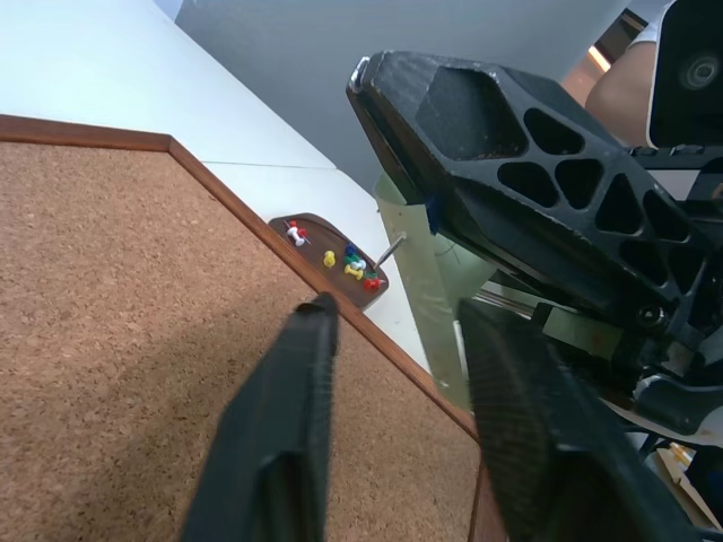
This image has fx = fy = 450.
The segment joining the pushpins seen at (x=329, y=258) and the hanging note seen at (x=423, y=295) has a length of 221 millimetres.
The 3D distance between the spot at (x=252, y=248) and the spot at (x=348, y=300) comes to 66 millimetres.
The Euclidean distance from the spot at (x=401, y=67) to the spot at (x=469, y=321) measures 55 millimetres.
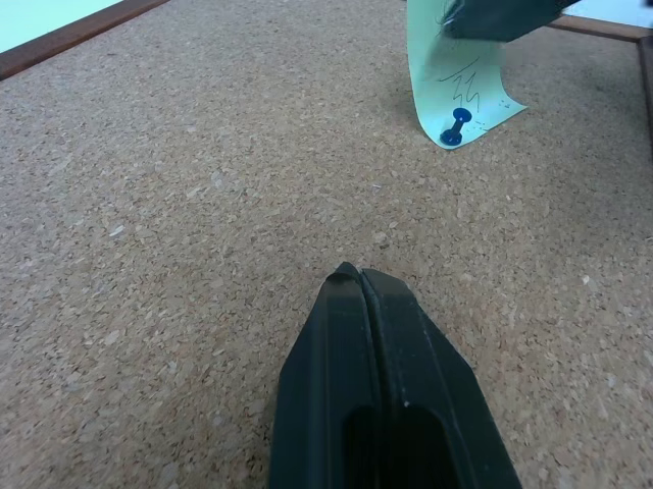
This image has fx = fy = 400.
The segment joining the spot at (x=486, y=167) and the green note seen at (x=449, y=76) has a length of 39 millimetres.
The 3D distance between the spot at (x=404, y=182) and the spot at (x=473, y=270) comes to 40 millimetres.
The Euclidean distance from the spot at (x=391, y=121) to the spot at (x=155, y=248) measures 101 millimetres.
